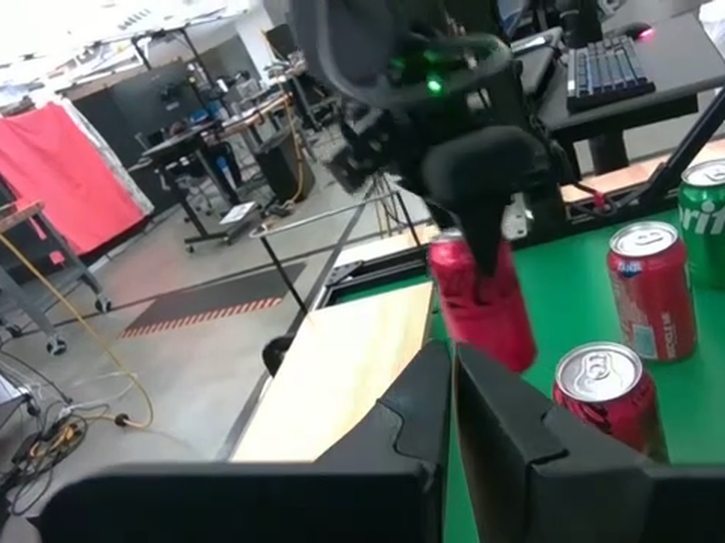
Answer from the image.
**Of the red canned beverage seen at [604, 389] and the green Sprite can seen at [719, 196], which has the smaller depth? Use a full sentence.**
The nearer to the camera, of the red canned beverage seen at [604, 389] and the green Sprite can seen at [719, 196], is the red canned beverage.

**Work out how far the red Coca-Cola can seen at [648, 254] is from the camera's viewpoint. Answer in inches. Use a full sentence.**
In this image, the depth of the red Coca-Cola can seen at [648, 254] is roughly 16 in.

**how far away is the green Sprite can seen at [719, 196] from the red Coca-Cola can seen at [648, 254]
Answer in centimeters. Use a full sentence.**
The direct distance between the red Coca-Cola can seen at [648, 254] and the green Sprite can seen at [719, 196] works out to 12 cm.

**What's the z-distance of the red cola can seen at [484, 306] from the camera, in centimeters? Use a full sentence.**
From the viewpoint of this photo, the red cola can seen at [484, 306] is 37 cm away.

